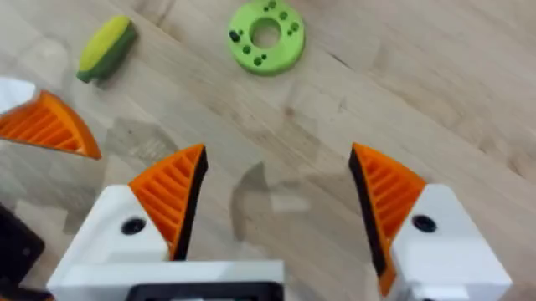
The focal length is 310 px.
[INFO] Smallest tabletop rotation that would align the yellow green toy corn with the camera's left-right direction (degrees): 58
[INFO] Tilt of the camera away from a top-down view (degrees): 7
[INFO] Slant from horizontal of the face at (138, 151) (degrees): 0
